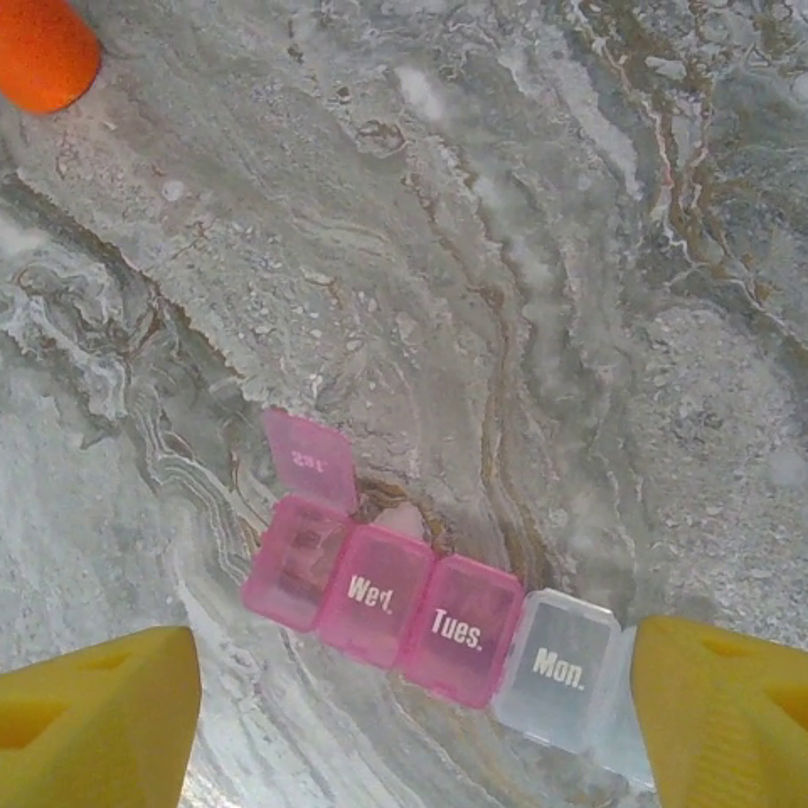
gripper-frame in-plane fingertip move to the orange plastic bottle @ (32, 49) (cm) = left 16, up 9
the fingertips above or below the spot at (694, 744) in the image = above
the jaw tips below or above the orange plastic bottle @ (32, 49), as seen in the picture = below
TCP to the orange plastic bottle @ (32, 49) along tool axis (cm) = 26
